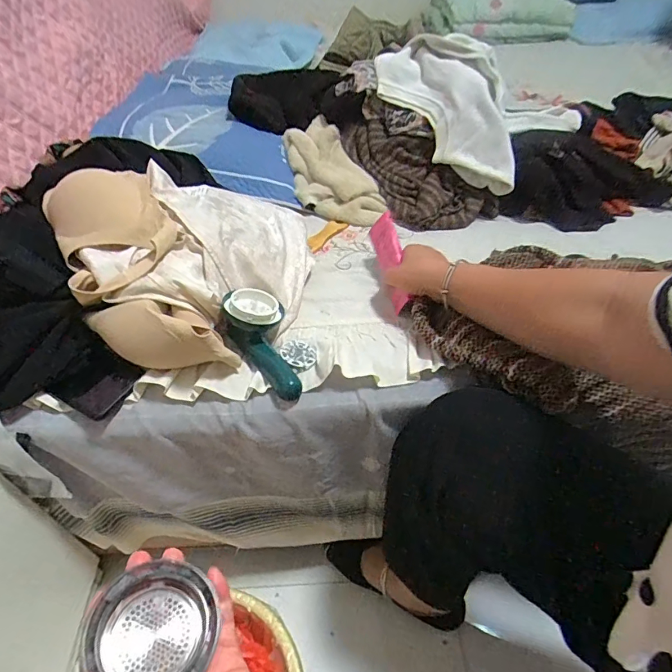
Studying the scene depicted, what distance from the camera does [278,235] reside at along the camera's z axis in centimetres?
64.1

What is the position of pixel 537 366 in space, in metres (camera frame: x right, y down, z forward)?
(0.208, 0.032, 0.462)

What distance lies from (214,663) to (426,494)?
1.253 ft

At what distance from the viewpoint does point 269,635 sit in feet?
1.67

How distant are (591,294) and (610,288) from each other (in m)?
0.02

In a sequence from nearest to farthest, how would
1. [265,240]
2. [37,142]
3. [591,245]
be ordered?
[265,240]
[37,142]
[591,245]

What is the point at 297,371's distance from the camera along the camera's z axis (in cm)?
53.2

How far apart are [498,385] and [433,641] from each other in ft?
1.59

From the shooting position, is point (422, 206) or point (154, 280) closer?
point (154, 280)

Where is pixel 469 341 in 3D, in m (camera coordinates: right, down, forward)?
(0.153, 0.006, 0.512)

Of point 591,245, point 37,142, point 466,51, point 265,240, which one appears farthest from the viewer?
point 466,51

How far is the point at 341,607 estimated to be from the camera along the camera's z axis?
2.398ft

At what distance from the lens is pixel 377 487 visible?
2.041 feet

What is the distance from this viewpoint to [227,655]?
0.907 feet

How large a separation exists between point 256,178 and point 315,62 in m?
1.72

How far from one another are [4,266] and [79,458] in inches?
9.84

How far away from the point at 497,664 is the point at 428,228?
0.71 m

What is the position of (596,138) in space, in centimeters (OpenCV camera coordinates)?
(61.8, -46.8, 106.2)

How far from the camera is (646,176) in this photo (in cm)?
94.6

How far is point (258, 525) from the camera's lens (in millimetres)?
670

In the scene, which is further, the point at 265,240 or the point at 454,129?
the point at 454,129

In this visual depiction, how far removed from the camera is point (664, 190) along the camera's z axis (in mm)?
913

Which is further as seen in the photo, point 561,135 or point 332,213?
point 561,135
